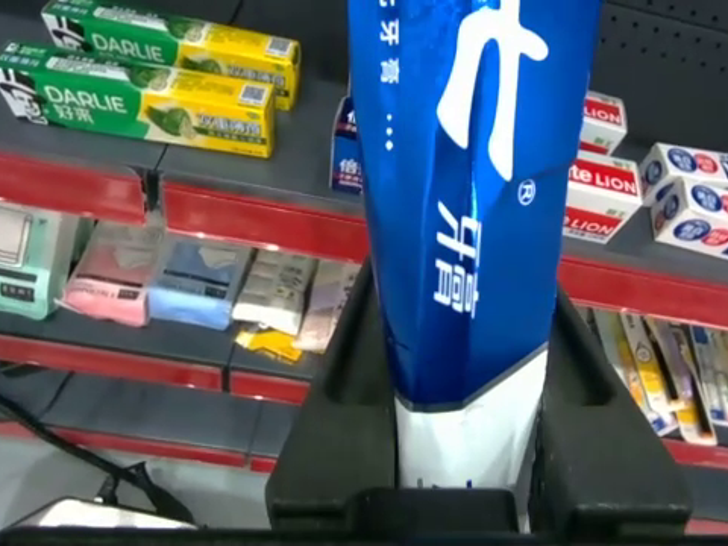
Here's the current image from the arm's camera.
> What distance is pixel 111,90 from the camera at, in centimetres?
I'd say 36.5 cm.
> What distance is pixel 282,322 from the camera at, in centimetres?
Close to 74.0 cm.
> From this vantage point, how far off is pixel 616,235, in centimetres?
I'd estimate 39.4 cm.
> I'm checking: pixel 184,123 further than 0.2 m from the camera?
Yes
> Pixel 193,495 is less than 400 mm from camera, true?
No
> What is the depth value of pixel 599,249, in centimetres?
38.5 cm from the camera.
